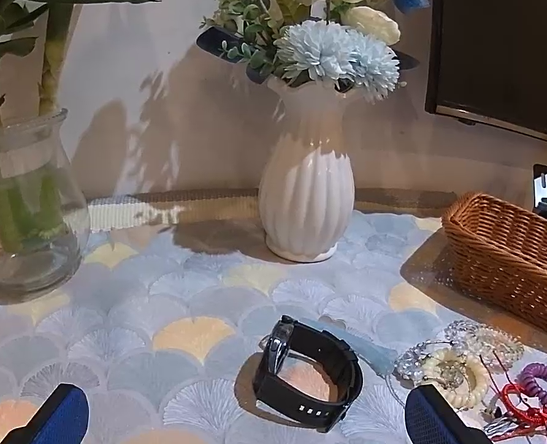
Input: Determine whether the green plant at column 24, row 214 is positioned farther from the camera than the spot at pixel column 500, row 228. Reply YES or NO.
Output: NO.
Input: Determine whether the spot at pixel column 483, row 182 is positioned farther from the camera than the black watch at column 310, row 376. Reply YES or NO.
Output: YES.
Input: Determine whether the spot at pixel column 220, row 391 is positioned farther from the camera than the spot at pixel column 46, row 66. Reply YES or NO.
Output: NO.
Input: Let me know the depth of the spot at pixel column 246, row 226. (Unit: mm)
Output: Approx. 425 mm.
